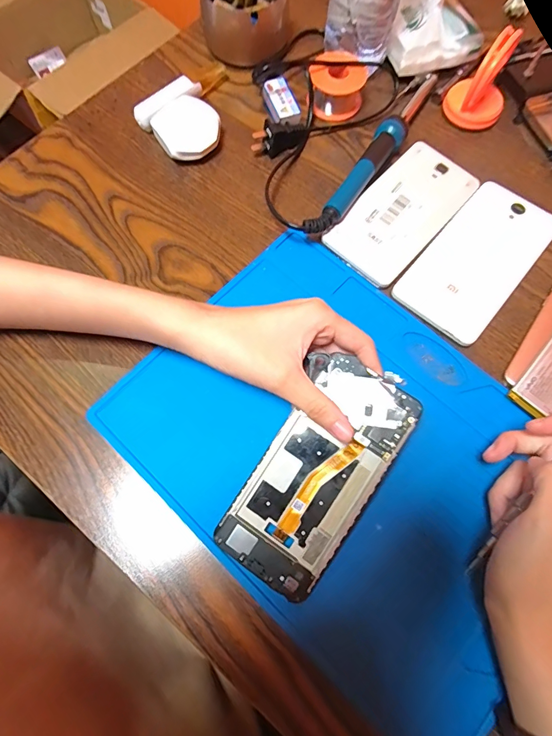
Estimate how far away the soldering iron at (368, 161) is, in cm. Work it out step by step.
Edges: (436, 76), (310, 236)
Real size across the line of sight: about 18.4 cm
Apparent size = sqrt((436 - 310)^2 + (236 - 76)^2) = 204 px
Focal length: about 390 px
Depth = focal length * real size / apparent size = 390 * 18.4 / 204 = 35.2 cm
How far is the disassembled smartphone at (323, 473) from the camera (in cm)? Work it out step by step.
Edges: (387, 371), (257, 578)
Real size across the line of sight: about 15.9 cm
Apparent size = sqrt((387 - 257)^2 + (578 - 371)^2) = 244 px
Depth = focal length * real size / apparent size = 390 * 15.9 / 244 = 25.4 cm
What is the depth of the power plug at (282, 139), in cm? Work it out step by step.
Edges: (252, 136), (306, 136)
Real size across the line of sight: about 4.9 cm
Apparent size = 306 - 252 = 54 px
Depth = focal length * real size / apparent size = 390 * 4.9 / 54 = 35.4 cm
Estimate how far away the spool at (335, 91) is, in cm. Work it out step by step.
Edges: (338, 51), (338, 123)
Real size across the line of sight: about 7.0 cm
Apparent size = 123 - 51 = 72 px
Depth = focal length * real size / apparent size = 390 * 7.0 / 72 = 37.9 cm
